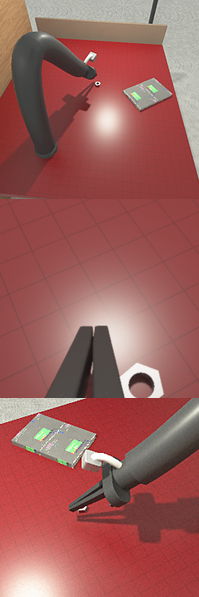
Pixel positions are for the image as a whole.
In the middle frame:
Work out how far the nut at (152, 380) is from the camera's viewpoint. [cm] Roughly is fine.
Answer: 16 centimetres
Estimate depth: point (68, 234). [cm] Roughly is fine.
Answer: 23 centimetres
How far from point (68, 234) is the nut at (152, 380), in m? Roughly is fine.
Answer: 0.15 metres
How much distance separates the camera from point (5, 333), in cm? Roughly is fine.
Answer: 19 centimetres
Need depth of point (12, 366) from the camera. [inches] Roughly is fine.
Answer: 7 inches
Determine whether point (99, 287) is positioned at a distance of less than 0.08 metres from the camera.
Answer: no
